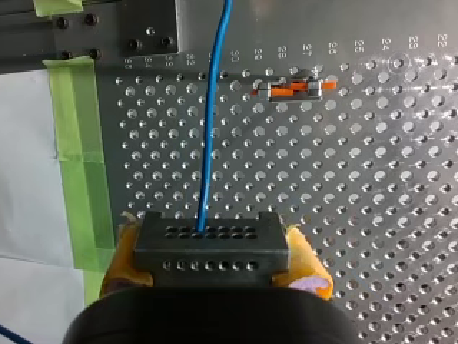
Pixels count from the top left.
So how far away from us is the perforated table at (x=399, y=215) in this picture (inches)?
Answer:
About 14.7 in.
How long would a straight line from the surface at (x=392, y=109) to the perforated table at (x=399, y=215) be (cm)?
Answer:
About 8.9 cm.
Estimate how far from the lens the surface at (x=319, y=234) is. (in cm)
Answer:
About 39.2 cm.
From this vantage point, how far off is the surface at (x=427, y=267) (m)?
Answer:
About 0.383 m.
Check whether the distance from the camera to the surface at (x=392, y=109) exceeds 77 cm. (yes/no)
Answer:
No.
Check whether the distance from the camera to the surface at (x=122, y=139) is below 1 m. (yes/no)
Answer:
Yes.
